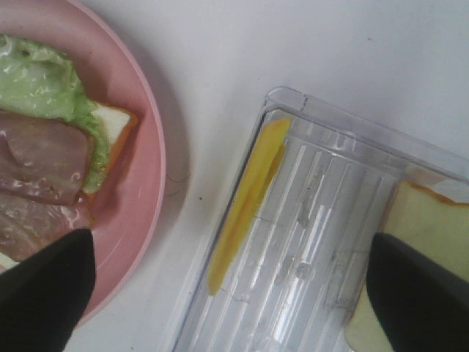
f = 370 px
From the camera's viewpoint, would 'go left of the sandwich near (x=62, y=138)' be a good hint for finding the white bread slice near (x=432, y=223)? Format: JSON
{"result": "no"}
From the camera's view, if the gripper moved a little leftward, would the space between it and the white bread slice near (x=432, y=223) get smaller or larger? Format: JSON
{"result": "larger"}
After spinning the image half a turn, is the green lettuce leaf near (x=41, y=86) on the right-hand side? Format: JSON
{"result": "yes"}
